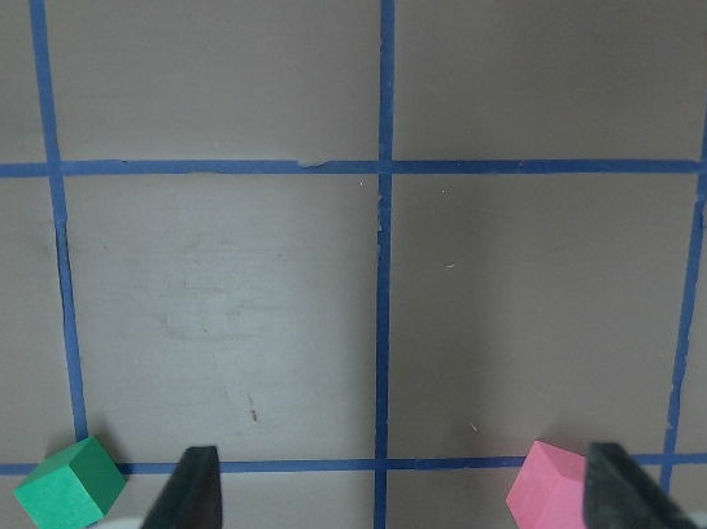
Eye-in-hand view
For alignment with the pink foam cube at [545, 499], the direction of travel is right.
For alignment with the green cube at [71, 489], the direction of travel is left.
The approach-axis offset between the TCP and the green cube at [71, 489] is 25 centimeters.
